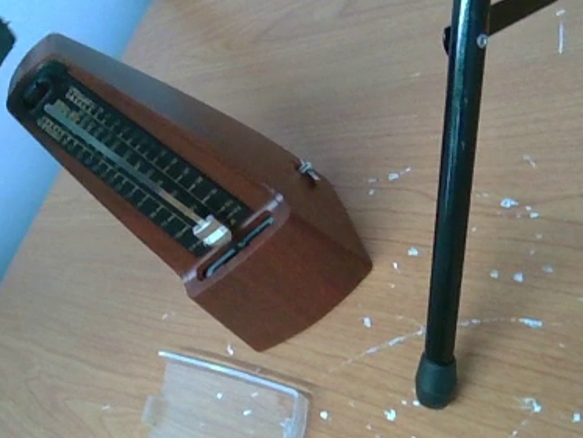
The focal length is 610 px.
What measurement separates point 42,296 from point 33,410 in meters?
0.138

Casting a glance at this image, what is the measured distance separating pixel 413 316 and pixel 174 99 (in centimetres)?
16.9

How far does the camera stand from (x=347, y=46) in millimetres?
485

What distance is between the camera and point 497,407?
0.267m

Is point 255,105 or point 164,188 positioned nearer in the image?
point 164,188

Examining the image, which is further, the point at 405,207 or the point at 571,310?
the point at 405,207

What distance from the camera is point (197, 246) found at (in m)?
0.330

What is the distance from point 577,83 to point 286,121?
0.223 metres

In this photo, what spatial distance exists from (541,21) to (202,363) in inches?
11.61

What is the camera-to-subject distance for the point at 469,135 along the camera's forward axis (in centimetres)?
23.6

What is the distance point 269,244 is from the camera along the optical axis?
327 mm

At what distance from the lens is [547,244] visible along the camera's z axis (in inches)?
11.48

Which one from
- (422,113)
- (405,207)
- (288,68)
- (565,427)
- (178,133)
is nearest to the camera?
(565,427)

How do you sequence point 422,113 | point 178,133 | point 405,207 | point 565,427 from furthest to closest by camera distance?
1. point 422,113
2. point 405,207
3. point 178,133
4. point 565,427

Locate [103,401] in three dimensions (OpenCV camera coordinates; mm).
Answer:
(-147, 142, 465)

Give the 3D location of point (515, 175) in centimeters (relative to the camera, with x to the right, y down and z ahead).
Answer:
(11.6, -2.2, 32.3)

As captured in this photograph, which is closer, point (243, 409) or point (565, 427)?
point (565, 427)

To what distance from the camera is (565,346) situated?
262mm

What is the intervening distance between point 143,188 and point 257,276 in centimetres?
7.8

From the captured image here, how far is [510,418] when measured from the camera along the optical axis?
0.261 m

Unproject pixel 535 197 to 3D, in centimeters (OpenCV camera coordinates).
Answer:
(12.1, -1.0, 30.9)

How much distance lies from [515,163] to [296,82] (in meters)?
0.230

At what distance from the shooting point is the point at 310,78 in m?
0.496
